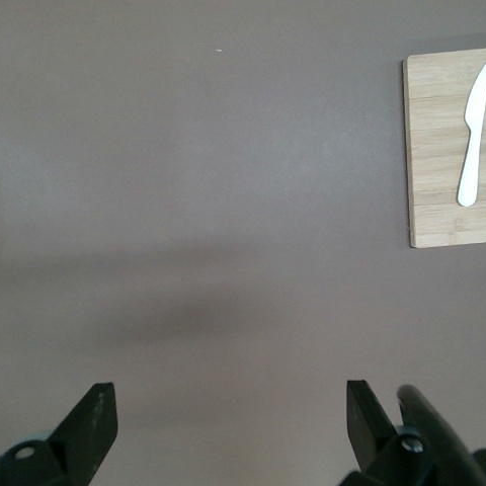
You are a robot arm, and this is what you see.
### What horizontal-and-vertical displacement aligns the gripper with the board near 435,152?
Options: right by 9.3 inches and down by 5.4 inches | right by 9.3 inches and up by 5.4 inches | left by 9.3 inches and down by 5.4 inches | left by 9.3 inches and up by 5.4 inches
right by 9.3 inches and up by 5.4 inches

### what's the forward distance to the board near 435,152 from the fingertips along the approach axis
Options: 3.7 inches | 7.0 inches | 1.9 inches | 13.3 inches
13.3 inches

